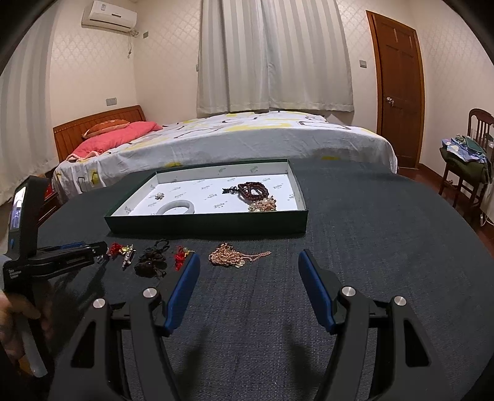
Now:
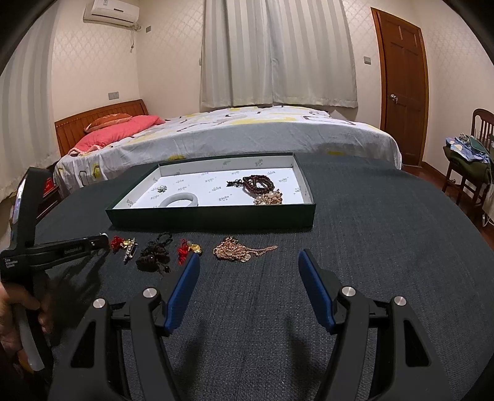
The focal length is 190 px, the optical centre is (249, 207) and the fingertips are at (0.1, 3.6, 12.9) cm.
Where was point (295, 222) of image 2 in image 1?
[288, 228]
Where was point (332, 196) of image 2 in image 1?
[325, 202]
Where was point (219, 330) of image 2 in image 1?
[213, 333]
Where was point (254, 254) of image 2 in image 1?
[248, 260]
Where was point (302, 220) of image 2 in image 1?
[295, 226]
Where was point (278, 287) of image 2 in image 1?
[271, 291]
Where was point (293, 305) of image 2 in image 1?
[285, 308]
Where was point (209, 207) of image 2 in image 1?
[204, 214]
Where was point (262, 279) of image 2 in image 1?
[255, 284]
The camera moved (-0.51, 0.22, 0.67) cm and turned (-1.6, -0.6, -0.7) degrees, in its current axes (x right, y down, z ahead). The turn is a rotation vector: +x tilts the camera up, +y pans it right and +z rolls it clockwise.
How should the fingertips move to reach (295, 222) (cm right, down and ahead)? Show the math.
Match in image 1: (288, 228)
Lens distortion: small
With the camera's turn undone = (288, 228) rotated by (1.6, 0.6, 0.7) degrees = (290, 223)
Parallax in x = 290 − 295 = -5 px, too small to triangulate
Estimated depth ≈ 23.3 cm
Right of the camera = (x − centre x) × depth / focal length = (295 − 249) × 23.3 / 190 = 5.6 cm
Down from the camera = (y − centre y) × depth / focal length = (222 − 207) × 23.3 / 190 = 1.8 cm
From the fingertips = (right, down, depth) − fingertips = (5.6, 1.8, 23.3) − (0.1, 3.6, 12.9) = (5.5, -1.8, 10.4) cm
Would the fingertips close on that exact spot? no
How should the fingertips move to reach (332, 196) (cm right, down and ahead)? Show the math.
Match in image 1: (325, 202)
Lens distortion: small
With the camera's turn undone = (325, 202) rotated by (1.6, 0.6, 0.7) degrees = (327, 198)
Parallax in x = 327 − 332 = -5 px, too small to triangulate
Estimated depth ≈ 29.1 cm
Right of the camera ≈ 13.7 cm
Down from the camera ≈ -1.8 cm
From the fingertips = (right, down, depth) − fingertips = (13.7, -1.8, 29.1) − (0.1, 3.6, 12.9) = (13.6, -5.4, 16.2) cm
Would the fingertips close on that exact spot? no
